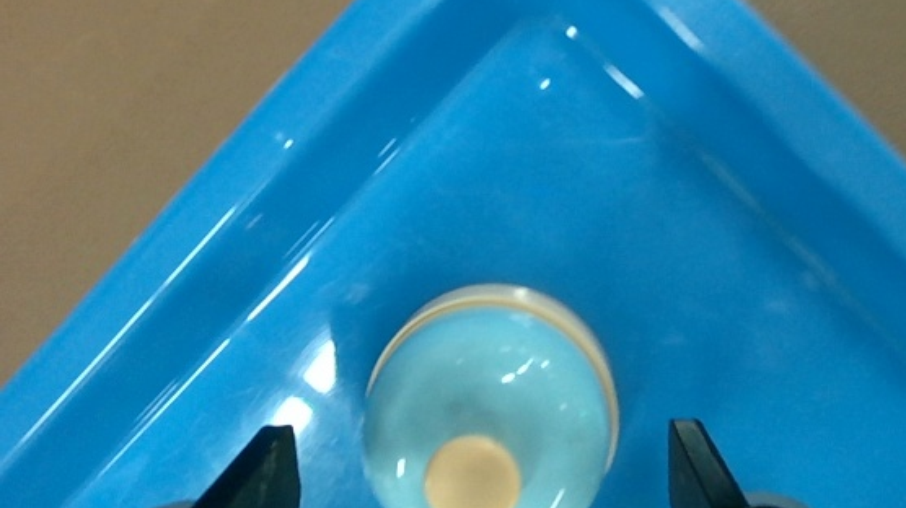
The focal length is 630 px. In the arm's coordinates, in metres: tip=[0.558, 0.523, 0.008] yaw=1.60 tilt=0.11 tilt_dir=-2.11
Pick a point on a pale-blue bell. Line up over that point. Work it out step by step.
Pale-blue bell: pixel (489, 424)
Spot straight below the gripper: (483, 433)
Gap right in the picture: about 0.005 m
Gap up in the picture: about 0.014 m
Picture right, in the arm's axes = (cos(yaw), sin(yaw)) = (cos(1.60), sin(1.60)) = (-0.029, 1.000)
Picture up, in the arm's axes = (-sin(yaw), cos(yaw)) = (-1.000, -0.029)
Move = gap right * picture right + gap up * picture up = 0.005 * (-0.029, 1.000) + 0.014 * (-1.000, -0.029) = (-0.014, 0.005) m
New position = tip + move = (0.558, 0.523) + (-0.014, 0.005) = (0.544, 0.528) m
Distance to move = sqrt((-0.014)^2 + 0.005^2) = 0.015 m
Lined up already (within 0.02 m)? 0.015 < 0.02, so yes
